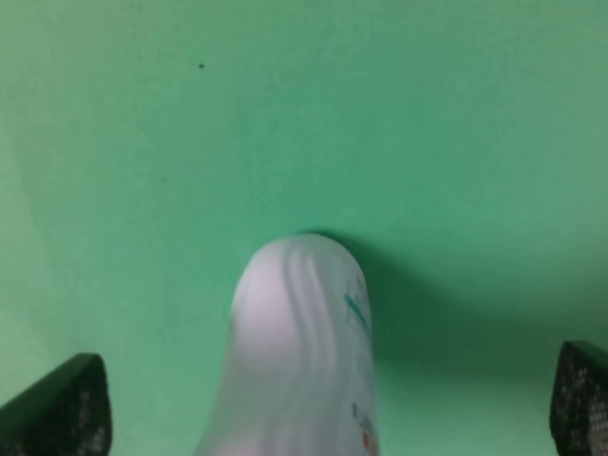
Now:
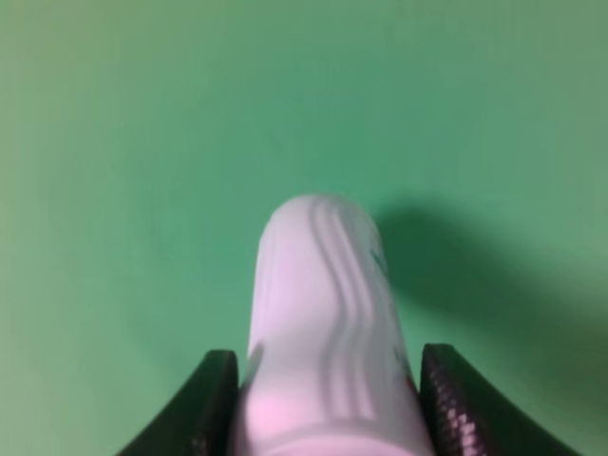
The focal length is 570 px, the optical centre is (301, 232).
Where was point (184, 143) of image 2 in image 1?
[78, 69]
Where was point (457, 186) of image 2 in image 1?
[443, 131]
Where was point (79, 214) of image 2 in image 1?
out of view
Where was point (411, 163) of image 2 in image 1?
[385, 100]
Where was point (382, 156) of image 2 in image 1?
[347, 90]
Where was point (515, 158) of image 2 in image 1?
[520, 94]
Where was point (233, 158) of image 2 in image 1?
[146, 90]
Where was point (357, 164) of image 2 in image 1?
[314, 101]
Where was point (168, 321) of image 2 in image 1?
[75, 300]
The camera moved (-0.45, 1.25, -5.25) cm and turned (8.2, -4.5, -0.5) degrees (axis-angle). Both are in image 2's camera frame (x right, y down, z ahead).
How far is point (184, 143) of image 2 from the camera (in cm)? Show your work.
In image 1: (78, 69)
Lens distortion: small
Corrected for the turn = (78, 69) rotated by (-8.2, 4.5, 0.5) degrees = (135, 156)
Disparity in x = 135 − 184 = -49 px
Pixels from centre = 135 − 301 = -166 px
Depth = (focal length × move right − pixels from centre × move ahead) ÷ disparity = (570 × (-0.45) − (-166) × (-5.25)) ÷ (-49) = (-256.5 − 871.5) ÷ (-49) = -1128 ÷ (-49) = 23.0 cm
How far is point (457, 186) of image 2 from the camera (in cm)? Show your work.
In image 1: (443, 131)
Lens distortion: small
Corrected for the turn = (443, 131) rotated by (-8.2, 4.5, 0.5) degrees = (490, 214)
Disparity in x = 490 − 457 = 33 px
Pixels from centre = 490 − 301 = 189 px
Depth = (focal length × move right − pixels from centre × move ahead) ÷ disparity = (570 × (-0.45) − 189 × (-5.25)) ÷ 33 = (-256.5 − (-992.25)) ÷ 33 = 735.75 ÷ 33 = 22.3 cm
